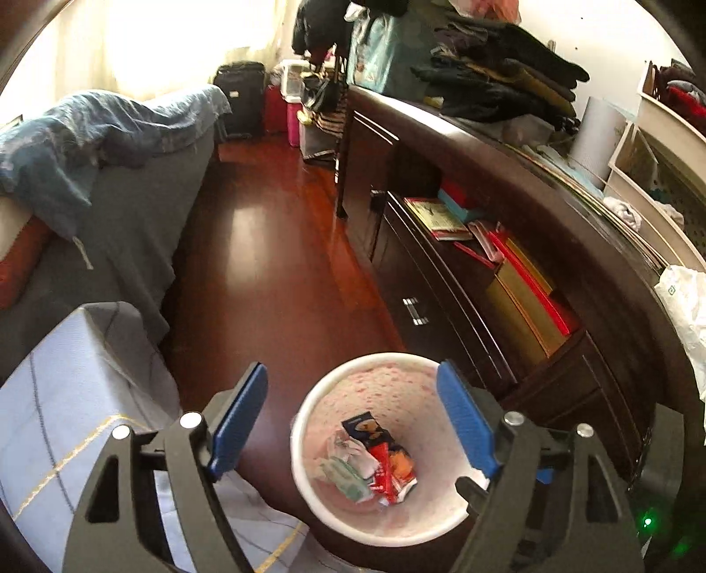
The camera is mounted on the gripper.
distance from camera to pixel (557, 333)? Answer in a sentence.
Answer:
Its depth is about 388 mm.
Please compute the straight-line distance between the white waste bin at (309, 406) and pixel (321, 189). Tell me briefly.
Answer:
Somewhere around 1399 mm.
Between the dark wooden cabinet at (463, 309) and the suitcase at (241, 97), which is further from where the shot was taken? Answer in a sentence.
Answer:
I think the suitcase.
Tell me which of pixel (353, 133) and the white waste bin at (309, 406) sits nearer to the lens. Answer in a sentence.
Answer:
The white waste bin at (309, 406) is in front.
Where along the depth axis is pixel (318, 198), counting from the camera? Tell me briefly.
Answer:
Depth: 1390 mm.
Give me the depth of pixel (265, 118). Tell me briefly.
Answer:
Somewhere near 1975 mm.
